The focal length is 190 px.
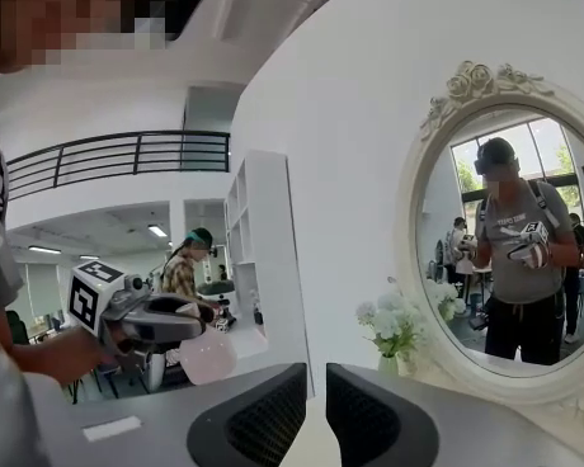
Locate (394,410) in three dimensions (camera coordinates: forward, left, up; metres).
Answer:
(0.045, -0.036, -0.063)

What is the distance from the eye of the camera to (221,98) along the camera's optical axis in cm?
288.4

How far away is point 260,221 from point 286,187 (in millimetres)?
218

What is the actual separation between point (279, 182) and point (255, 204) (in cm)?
17.0

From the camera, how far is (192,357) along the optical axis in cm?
20.9

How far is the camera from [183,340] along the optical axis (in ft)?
0.680

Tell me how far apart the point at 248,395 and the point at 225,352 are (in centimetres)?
21.6

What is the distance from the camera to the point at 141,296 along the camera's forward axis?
0.759 ft

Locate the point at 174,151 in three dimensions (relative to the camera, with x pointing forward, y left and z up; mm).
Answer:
(2557, 1681, 1200)

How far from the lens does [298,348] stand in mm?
917

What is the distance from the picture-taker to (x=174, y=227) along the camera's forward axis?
94.70 inches

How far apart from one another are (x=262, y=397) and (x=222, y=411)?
15 mm

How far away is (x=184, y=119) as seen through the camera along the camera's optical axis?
2.685 metres

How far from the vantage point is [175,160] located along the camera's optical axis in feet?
8.381

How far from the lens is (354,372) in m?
0.077

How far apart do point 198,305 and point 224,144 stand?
10.088 ft

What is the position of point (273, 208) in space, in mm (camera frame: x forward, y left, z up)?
(955, 91, 122)
